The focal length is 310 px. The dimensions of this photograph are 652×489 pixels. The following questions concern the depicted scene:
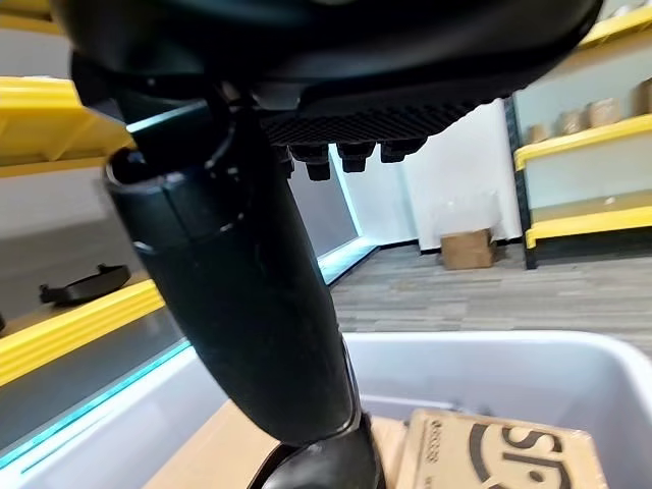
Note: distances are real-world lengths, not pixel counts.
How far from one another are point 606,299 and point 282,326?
1358 mm

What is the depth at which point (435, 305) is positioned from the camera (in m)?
1.365

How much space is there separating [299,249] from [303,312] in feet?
0.043

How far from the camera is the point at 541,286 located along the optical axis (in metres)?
1.219

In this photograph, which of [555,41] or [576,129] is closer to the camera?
[555,41]

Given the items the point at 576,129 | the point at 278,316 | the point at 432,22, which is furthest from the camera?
the point at 576,129

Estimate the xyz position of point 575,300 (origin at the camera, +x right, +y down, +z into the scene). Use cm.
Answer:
(87.4, 16.1, 107.1)

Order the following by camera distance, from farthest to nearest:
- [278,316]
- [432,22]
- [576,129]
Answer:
[576,129], [278,316], [432,22]

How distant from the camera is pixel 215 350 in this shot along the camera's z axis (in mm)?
64

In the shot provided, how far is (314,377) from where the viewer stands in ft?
0.229

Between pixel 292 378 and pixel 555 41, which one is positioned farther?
pixel 292 378

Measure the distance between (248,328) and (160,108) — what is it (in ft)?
0.136

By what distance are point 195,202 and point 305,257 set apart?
0.95 inches

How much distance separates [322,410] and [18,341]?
611mm

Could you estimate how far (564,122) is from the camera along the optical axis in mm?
1360

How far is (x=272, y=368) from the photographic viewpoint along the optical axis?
6.7 cm

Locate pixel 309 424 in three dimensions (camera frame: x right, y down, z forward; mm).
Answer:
(-4, 43, 77)

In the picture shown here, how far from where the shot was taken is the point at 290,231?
0.062 m

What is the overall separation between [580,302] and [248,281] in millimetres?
1350

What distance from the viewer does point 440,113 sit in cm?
6.2

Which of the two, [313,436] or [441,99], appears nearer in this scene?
[441,99]

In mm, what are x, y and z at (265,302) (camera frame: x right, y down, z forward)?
(-11, 9, 60)

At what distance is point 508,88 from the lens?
5.2cm
